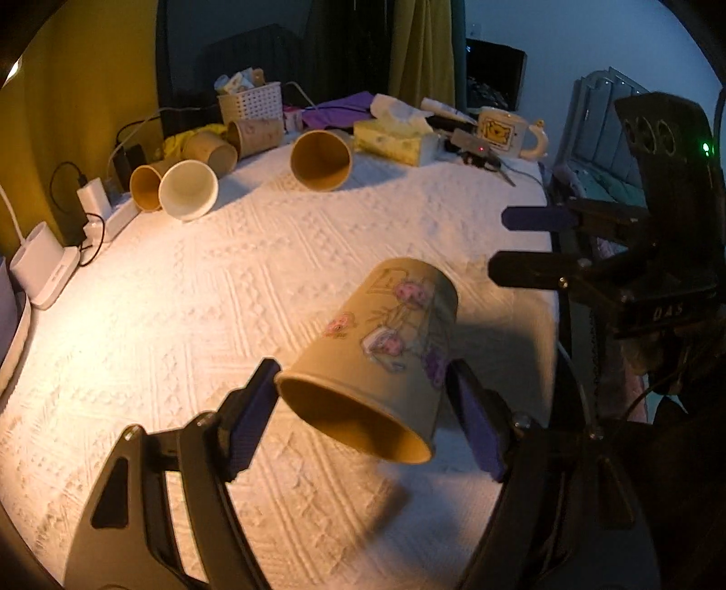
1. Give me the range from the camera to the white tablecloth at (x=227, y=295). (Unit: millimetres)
about 198 millimetres
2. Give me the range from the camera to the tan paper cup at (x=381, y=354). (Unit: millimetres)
about 90 millimetres
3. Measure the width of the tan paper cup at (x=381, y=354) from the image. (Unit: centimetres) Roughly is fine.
about 5 centimetres
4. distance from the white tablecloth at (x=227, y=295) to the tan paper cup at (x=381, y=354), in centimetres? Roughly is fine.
about 16 centimetres
